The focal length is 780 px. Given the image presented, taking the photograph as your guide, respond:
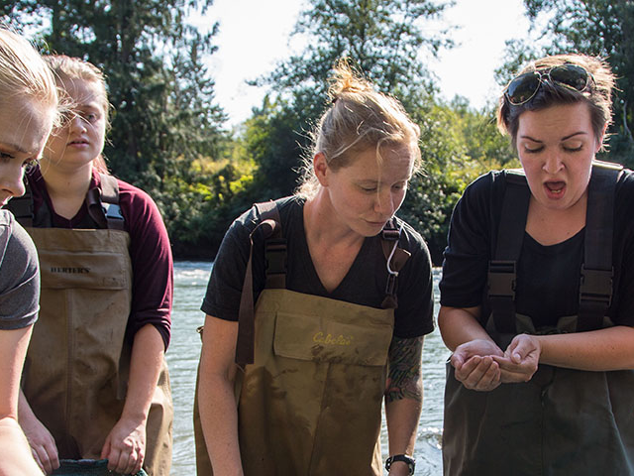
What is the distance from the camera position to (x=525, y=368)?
226cm

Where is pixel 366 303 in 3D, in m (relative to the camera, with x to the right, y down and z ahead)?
(0.16, 0.22, 2.57)

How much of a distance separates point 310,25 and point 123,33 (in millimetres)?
7566

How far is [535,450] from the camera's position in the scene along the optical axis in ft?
8.00

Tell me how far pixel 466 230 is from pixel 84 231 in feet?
4.34

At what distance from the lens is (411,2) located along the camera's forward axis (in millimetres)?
32215

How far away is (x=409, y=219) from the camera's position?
23.8 metres

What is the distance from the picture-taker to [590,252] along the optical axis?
2441mm

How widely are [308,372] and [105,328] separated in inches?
29.7

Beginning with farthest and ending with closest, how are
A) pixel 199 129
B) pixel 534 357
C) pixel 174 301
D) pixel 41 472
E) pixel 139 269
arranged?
pixel 199 129 > pixel 174 301 > pixel 139 269 > pixel 534 357 > pixel 41 472

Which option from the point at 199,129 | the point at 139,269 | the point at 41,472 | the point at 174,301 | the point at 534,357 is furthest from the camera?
the point at 199,129

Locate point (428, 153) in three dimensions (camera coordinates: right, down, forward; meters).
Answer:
(4.25, -3.25, 30.05)

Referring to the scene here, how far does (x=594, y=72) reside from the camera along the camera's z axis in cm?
261

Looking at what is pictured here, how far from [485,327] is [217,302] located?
0.90 meters

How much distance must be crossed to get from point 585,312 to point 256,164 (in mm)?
28364

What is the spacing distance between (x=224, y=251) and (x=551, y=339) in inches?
40.9

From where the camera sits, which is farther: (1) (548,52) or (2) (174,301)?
(1) (548,52)

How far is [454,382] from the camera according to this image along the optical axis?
261 centimetres

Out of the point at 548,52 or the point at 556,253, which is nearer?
the point at 556,253

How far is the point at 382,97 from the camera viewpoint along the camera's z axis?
263cm

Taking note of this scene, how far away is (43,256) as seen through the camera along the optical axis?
2.67 m

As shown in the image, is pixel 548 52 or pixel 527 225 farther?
pixel 548 52

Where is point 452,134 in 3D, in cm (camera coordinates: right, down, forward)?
(594, -457, 3465)
